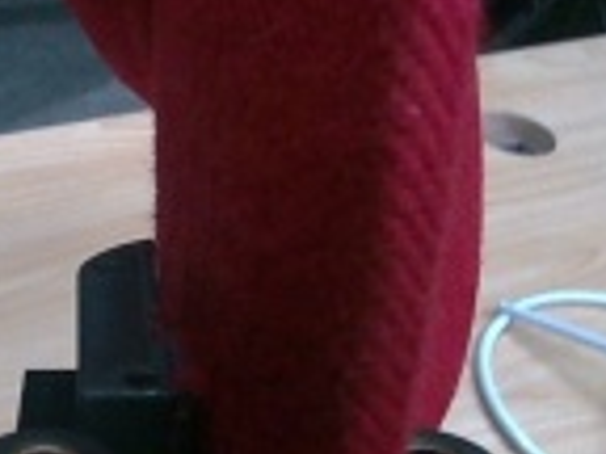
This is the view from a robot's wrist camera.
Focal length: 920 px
Guess how far point [212, 31] is from the lens. [mm]
=> 69 mm
Give me the range from the camera to point [136, 430]. [mm]
=> 80 mm
distance from camera to point [279, 56], in mm?
=> 65 mm
